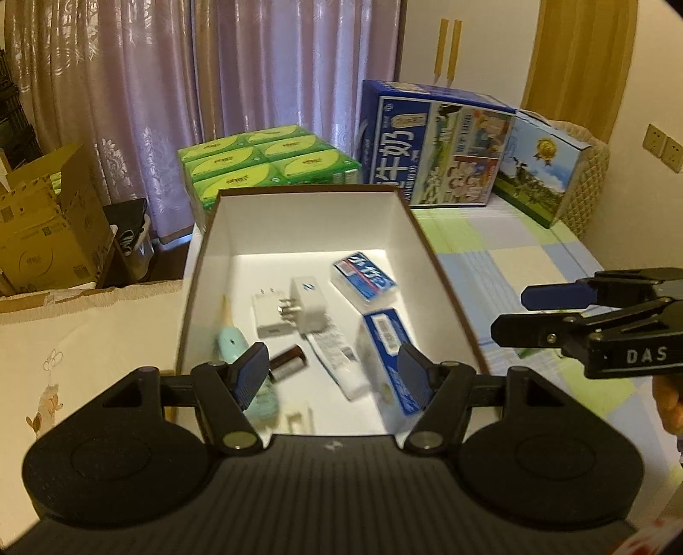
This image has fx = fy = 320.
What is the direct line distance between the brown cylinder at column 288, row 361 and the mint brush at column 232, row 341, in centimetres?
6.3 centimetres

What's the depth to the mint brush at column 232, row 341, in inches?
12.7 inches

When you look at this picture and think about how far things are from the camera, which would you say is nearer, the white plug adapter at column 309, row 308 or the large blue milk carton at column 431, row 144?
The white plug adapter

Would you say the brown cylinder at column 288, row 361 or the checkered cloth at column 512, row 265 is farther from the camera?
The checkered cloth

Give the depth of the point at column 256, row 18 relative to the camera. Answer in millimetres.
972 millimetres

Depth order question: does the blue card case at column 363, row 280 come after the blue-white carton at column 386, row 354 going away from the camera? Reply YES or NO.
YES

